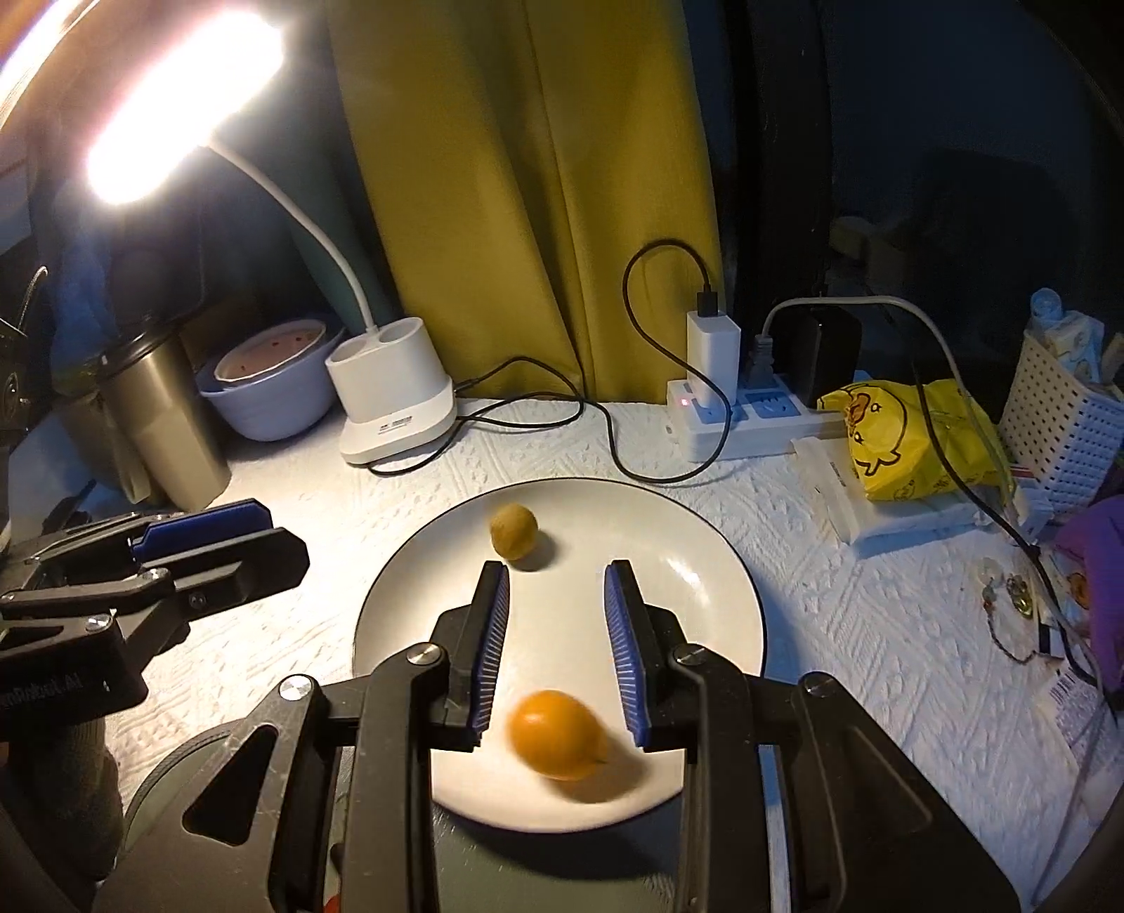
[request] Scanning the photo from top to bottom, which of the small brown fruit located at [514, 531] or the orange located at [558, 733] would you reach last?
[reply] the orange
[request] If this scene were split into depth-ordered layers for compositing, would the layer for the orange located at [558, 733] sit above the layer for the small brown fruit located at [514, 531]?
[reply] yes
